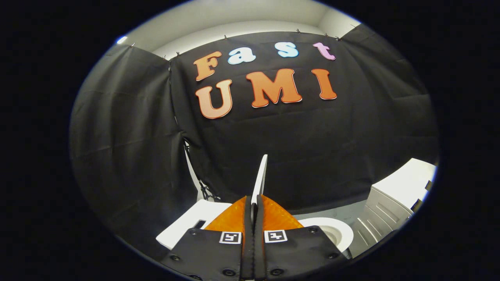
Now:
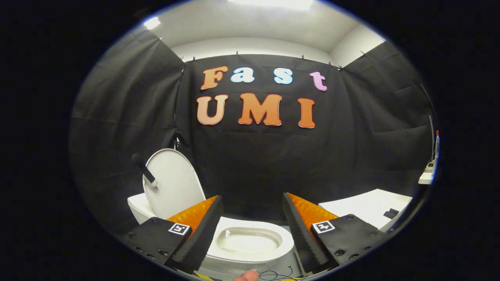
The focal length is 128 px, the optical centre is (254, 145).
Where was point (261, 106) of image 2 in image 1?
[273, 83]
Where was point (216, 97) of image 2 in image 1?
[218, 85]
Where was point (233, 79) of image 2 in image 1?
[230, 61]
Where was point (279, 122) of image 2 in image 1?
[299, 98]
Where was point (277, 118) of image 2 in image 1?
[296, 93]
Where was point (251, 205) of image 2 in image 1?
[289, 196]
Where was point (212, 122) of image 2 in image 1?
[221, 113]
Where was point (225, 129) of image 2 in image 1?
[239, 118]
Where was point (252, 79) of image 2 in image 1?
[253, 57]
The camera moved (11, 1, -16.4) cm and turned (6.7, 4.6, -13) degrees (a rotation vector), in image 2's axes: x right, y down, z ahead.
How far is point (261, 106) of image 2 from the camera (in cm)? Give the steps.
In image 1: (273, 83)
Lens distortion: too large to triangulate
Depth ~ 103.8 cm
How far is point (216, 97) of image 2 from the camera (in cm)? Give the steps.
In image 1: (218, 85)
Lens distortion: too large to triangulate
Depth ~ 108.1 cm
